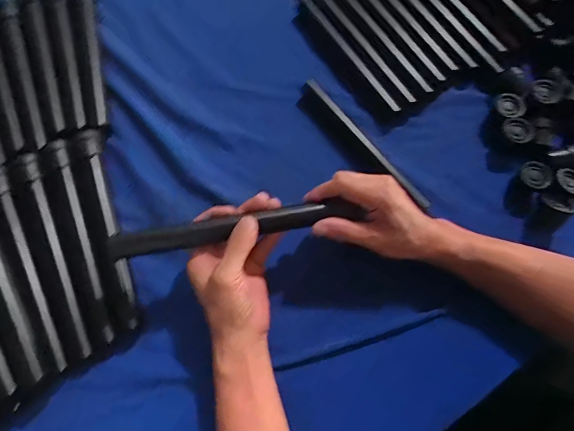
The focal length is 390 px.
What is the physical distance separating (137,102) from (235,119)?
0.129m

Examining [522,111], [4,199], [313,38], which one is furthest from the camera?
[313,38]

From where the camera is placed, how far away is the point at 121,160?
0.477 metres

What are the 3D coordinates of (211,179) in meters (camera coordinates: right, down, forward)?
(-0.092, -0.045, 0.477)

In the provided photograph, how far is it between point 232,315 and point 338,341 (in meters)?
0.127

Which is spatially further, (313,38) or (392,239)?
(313,38)

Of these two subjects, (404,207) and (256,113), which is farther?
(256,113)

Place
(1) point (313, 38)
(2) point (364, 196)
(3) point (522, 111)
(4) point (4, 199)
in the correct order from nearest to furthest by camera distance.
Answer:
(2) point (364, 196), (4) point (4, 199), (3) point (522, 111), (1) point (313, 38)

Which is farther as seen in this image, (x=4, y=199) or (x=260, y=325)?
(x=4, y=199)

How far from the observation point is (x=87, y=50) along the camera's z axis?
51.6 centimetres

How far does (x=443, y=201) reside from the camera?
0.479 meters

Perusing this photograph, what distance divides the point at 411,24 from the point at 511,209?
0.936ft

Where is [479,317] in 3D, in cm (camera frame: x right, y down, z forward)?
(20.6, 10.9, 41.5)

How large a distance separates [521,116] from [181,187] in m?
0.429

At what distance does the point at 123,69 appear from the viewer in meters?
0.523

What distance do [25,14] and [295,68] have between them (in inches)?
14.64

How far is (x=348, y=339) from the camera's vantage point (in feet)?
1.357

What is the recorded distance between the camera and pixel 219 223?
1.270 ft

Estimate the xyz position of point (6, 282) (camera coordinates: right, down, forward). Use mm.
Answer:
(-289, 69, 399)

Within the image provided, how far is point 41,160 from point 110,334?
22.4 cm

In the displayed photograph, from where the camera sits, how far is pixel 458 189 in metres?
0.482

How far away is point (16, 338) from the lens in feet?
1.246

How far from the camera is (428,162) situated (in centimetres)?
48.7
